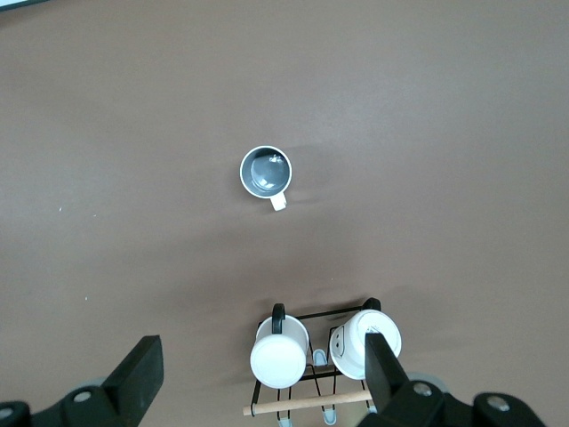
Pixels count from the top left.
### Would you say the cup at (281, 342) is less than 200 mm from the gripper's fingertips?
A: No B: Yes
A

